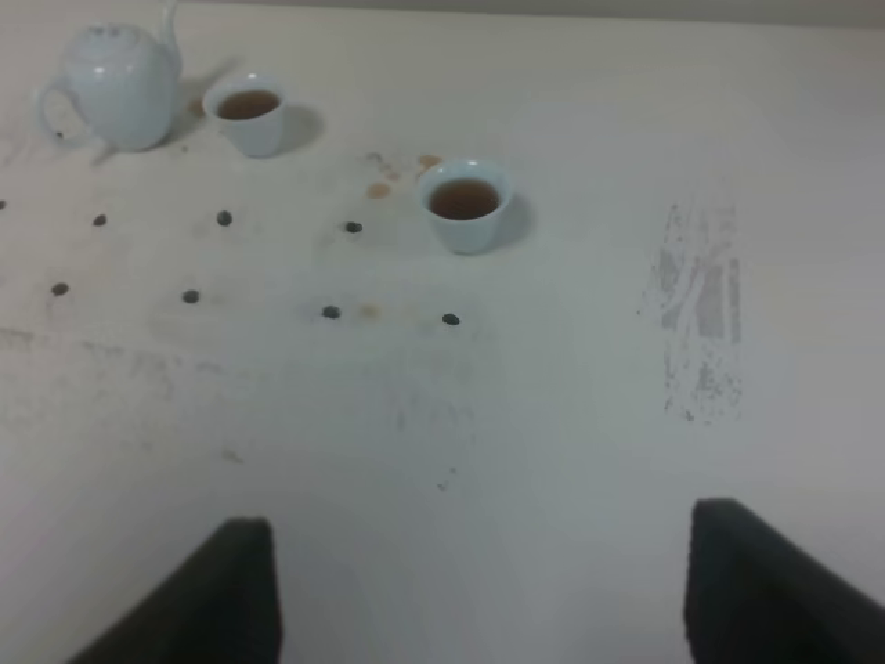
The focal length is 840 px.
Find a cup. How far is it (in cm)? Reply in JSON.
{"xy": [465, 235], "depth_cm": 50.4}
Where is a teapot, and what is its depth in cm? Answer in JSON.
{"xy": [118, 79], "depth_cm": 56.5}
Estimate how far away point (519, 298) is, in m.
0.500
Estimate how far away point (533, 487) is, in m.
0.415
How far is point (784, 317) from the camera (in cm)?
47.6
